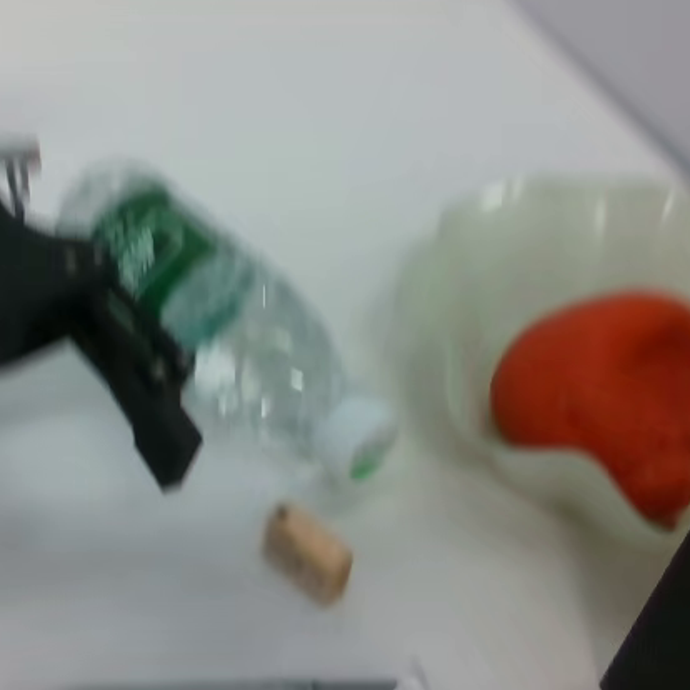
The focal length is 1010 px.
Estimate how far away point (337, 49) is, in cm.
68.7
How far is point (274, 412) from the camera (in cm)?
38.6
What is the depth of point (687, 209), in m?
0.486
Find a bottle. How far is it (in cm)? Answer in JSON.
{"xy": [270, 377], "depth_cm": 38.6}
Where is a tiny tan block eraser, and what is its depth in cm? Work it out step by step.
Position in the image: (304, 549)
Endpoints: (268, 520), (345, 584)
Span in the image = √((345 - 268)² + (584 - 520)²) = 100 px
Actual span ≈ 3.4 cm
Depth = focal length · actual span / span in the image = 1010 · 3.4 / 100 = 34.3 cm
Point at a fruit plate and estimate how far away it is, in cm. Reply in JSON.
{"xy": [529, 245], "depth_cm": 48.2}
